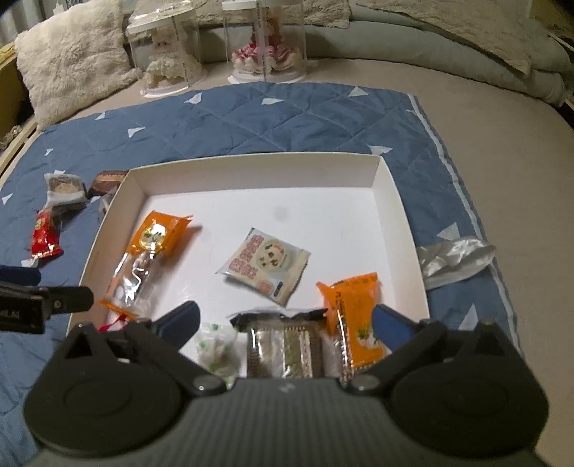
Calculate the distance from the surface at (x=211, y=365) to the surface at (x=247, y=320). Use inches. Roughly 2.0 inches in a straight line.
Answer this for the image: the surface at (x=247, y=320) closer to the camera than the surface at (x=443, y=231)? yes
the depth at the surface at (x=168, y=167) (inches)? Roughly 11.9 inches.
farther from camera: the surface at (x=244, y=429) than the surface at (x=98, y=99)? no
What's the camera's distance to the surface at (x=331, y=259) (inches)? That's 10.8 inches.
